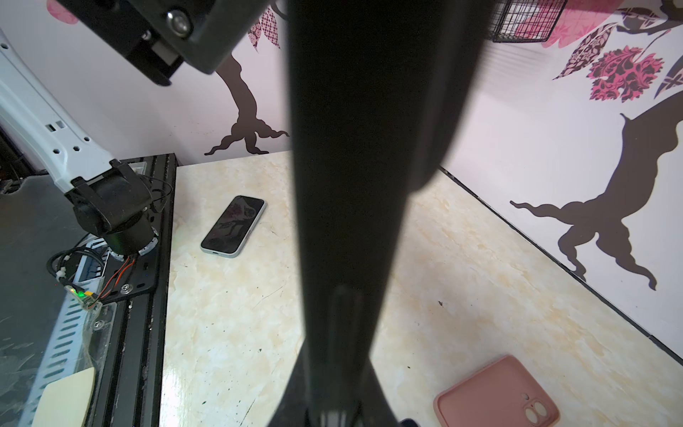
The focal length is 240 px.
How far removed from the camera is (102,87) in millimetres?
537

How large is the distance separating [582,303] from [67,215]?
3.202 ft

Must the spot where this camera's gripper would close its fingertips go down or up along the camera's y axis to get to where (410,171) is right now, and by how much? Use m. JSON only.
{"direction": "up", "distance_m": 0.055}

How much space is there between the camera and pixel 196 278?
399 millimetres

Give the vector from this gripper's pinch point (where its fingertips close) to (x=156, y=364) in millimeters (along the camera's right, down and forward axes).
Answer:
(-223, 145, 213)

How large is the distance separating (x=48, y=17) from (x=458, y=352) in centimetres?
90.3

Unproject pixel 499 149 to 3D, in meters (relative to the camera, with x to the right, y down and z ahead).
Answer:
(0.420, -0.124, 0.597)

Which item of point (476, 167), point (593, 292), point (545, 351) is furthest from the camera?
point (476, 167)

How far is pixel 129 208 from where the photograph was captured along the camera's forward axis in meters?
0.345

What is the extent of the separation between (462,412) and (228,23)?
420mm

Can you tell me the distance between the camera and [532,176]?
0.545 meters

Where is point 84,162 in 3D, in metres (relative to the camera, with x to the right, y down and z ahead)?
(-0.327, -0.049, 0.316)

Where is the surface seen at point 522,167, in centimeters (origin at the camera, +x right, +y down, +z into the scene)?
(44.8, -7.8, 55.8)

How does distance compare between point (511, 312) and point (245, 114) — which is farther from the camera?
point (245, 114)

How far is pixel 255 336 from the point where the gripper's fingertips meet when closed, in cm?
29.9

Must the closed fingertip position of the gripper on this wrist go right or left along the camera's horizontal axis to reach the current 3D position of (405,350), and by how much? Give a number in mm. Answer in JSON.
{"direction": "right", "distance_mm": 108}

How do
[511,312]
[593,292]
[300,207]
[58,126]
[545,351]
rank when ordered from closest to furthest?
1. [300,207]
2. [58,126]
3. [545,351]
4. [511,312]
5. [593,292]

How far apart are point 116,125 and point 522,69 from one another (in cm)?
95.6

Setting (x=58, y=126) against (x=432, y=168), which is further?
(x=58, y=126)

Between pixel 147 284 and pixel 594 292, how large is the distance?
0.818 meters

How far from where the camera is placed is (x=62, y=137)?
0.300 meters

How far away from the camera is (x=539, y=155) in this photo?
0.524 m

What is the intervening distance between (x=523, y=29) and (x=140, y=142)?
3.034 ft

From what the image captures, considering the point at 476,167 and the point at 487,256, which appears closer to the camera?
the point at 487,256

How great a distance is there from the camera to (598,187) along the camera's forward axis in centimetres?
45.2

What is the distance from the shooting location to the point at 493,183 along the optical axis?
624mm

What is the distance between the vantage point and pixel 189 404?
0.282 m
